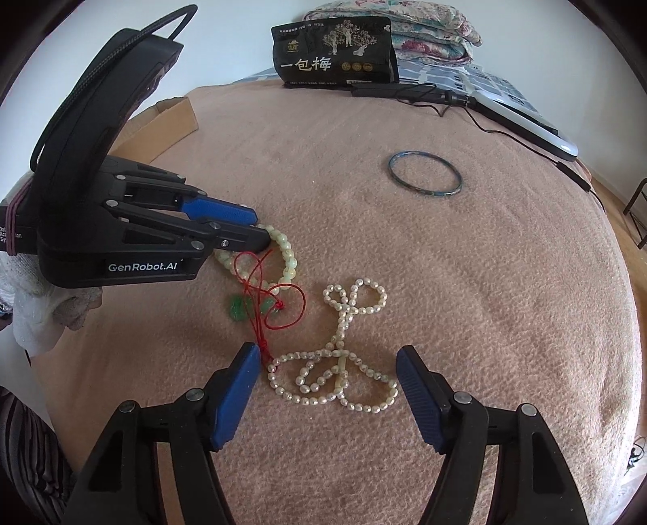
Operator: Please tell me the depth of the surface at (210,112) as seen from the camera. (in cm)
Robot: 36.8
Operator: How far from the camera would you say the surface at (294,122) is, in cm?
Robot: 27.8
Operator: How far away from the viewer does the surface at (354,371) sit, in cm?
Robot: 12.0
